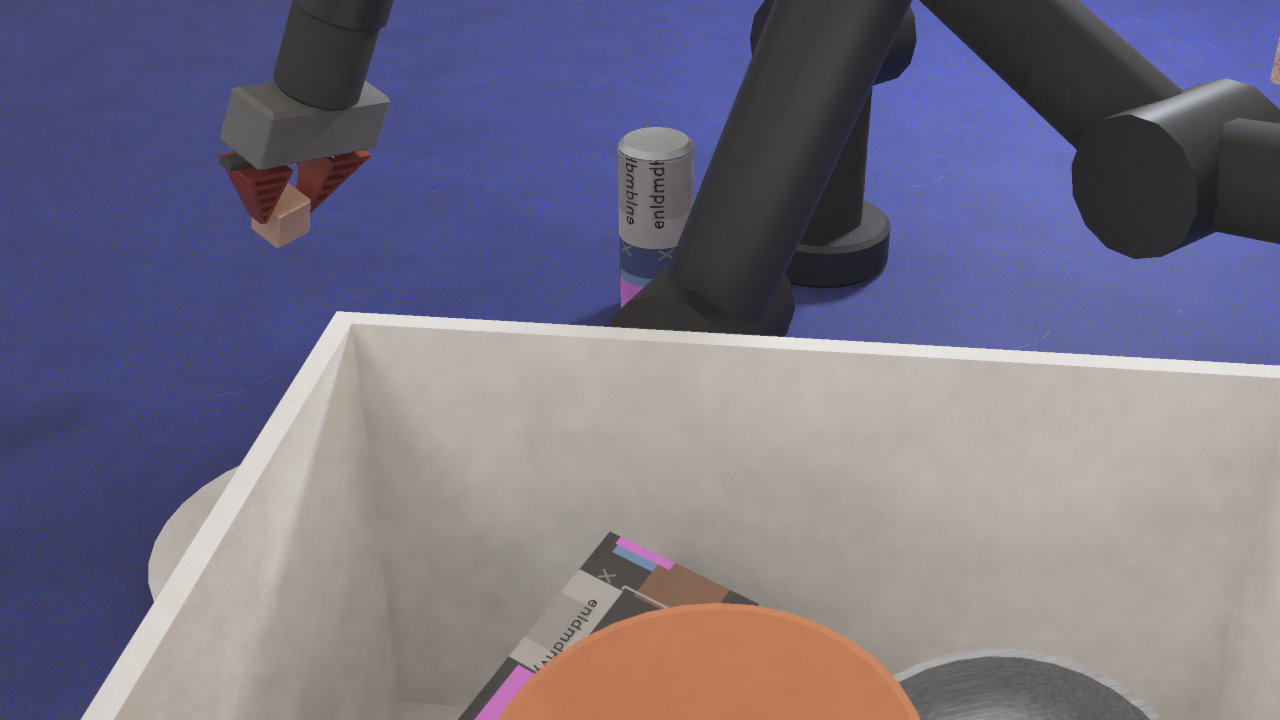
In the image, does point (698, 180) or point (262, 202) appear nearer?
point (262, 202)

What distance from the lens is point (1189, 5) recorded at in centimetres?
166.9

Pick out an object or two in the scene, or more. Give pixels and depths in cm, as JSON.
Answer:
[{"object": "can", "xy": [652, 202], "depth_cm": 99.3}]

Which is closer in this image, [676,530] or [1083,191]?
[676,530]

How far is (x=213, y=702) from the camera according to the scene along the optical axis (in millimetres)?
486

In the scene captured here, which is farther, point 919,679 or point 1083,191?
point 1083,191

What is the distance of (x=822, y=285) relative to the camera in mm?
1087

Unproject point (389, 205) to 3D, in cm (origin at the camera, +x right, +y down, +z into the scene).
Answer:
(-21.2, -13.1, 122.4)

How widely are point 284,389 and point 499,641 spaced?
0.352 metres

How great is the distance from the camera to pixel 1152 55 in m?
1.526

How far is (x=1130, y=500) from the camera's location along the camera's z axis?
604 mm

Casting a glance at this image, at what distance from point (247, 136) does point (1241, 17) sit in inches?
47.43

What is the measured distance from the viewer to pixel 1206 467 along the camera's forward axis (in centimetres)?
59.1

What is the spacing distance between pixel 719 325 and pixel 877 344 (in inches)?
8.35

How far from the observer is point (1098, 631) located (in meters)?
0.642

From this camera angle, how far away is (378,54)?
5.078ft

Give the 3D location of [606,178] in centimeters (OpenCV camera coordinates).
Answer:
(-2.9, -15.9, 126.8)

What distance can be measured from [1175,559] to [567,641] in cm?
26.3
